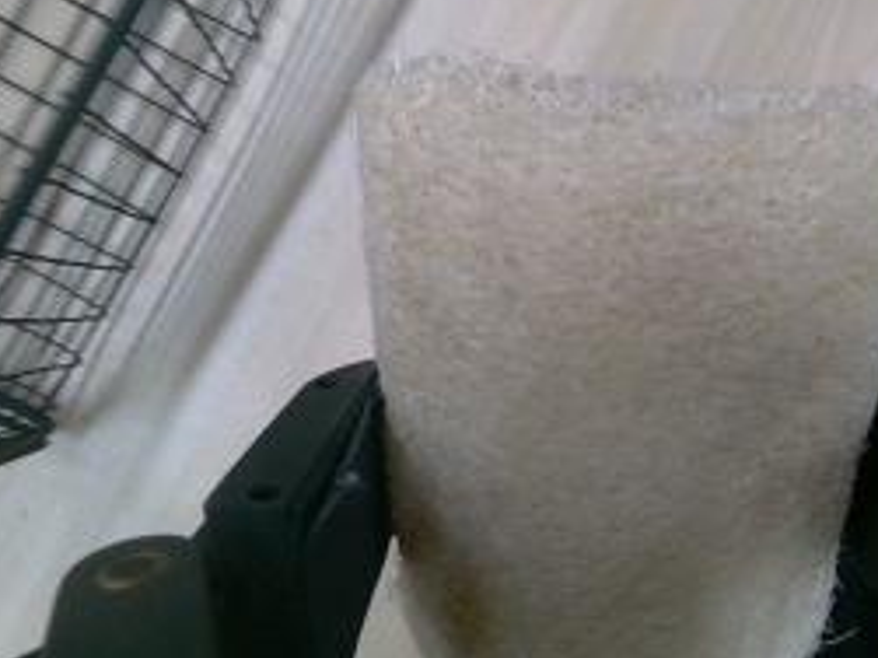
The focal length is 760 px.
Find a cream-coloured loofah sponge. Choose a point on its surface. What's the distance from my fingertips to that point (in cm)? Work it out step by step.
Where the fingertips would meet: pixel (610, 414), depth ≈ 11.4 cm
Cream-coloured loofah sponge: pixel (645, 239), depth ≈ 6.2 cm
Forward = object depth - fingertip depth = 6.2 - 11.4 = -5.2 cm
Right of the fingertips ≈ -0.1 cm
Down from the fingertips ≈ -1.8 cm
Total distance = √(forward² + right² + down²) = √((-5.2)² + (-0.1)² + (-1.8)²) = 5.5 cm
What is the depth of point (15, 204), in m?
0.112
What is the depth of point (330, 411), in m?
0.084
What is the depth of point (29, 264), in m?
0.187
